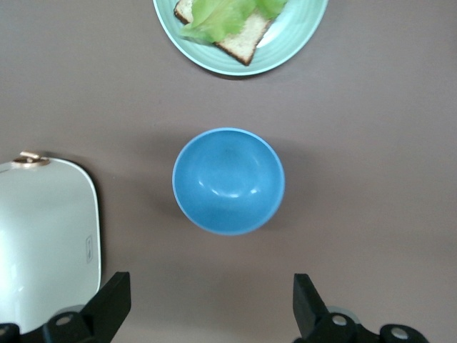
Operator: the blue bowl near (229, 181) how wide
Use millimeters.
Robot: Roughly 135 millimeters.
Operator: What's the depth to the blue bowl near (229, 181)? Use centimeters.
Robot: Roughly 38.0 centimeters.
